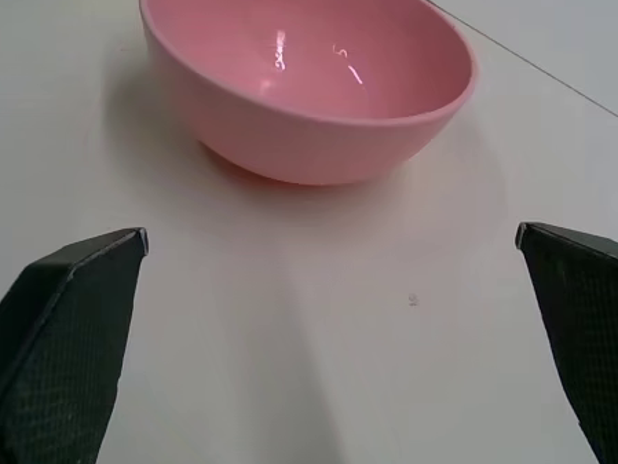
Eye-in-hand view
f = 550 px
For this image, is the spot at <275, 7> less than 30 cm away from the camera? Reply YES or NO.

YES.

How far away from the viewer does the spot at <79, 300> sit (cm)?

Looks like 7.3 cm.

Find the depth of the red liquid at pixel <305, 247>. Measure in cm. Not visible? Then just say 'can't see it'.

can't see it

